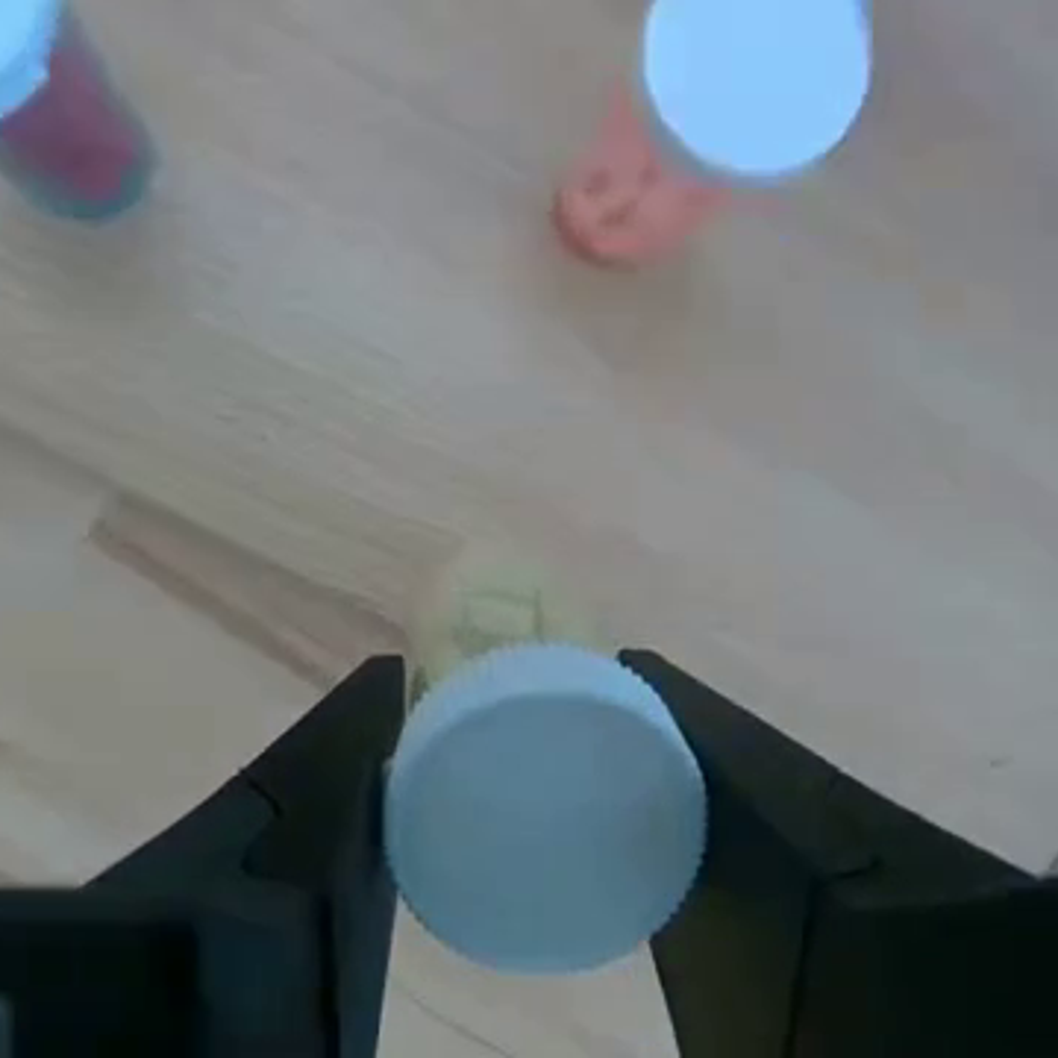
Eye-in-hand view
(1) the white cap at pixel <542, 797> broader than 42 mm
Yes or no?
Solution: No.
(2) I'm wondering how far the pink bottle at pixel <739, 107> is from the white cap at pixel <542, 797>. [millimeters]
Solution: 81 mm.
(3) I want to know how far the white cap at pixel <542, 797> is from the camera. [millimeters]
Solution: 77 mm.
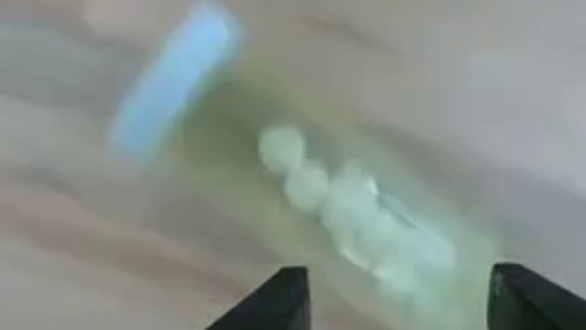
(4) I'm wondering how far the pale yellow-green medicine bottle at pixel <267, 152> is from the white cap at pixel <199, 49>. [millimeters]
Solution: 22 mm.
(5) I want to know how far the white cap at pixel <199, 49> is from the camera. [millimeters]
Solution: 127 mm.
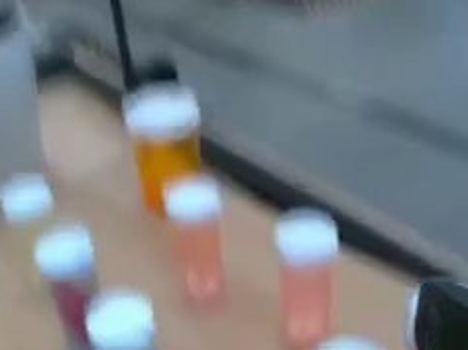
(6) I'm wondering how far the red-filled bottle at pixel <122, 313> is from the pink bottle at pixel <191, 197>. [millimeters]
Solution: 84 mm.
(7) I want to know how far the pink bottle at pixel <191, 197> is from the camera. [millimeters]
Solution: 315 mm.
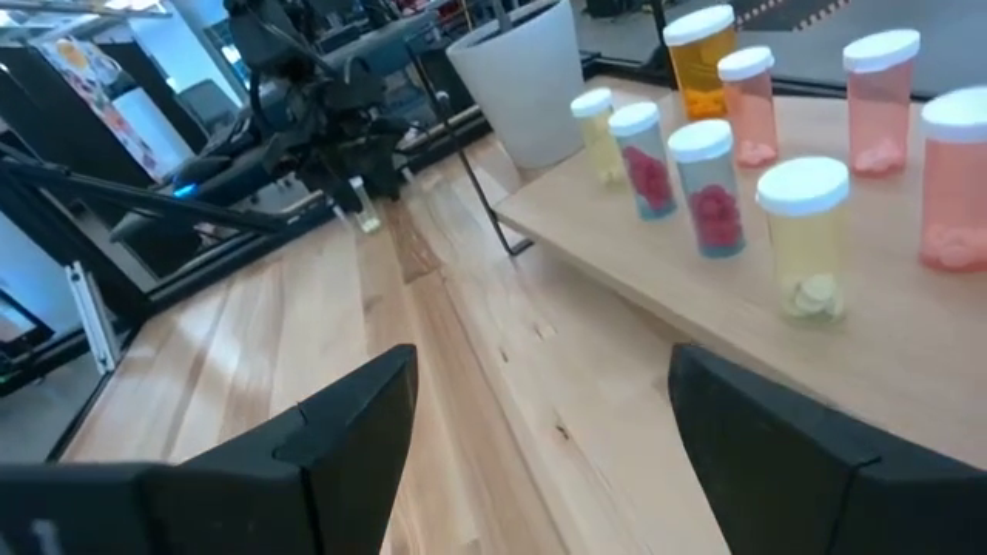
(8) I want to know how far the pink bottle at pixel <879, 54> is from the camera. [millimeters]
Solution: 219 mm.
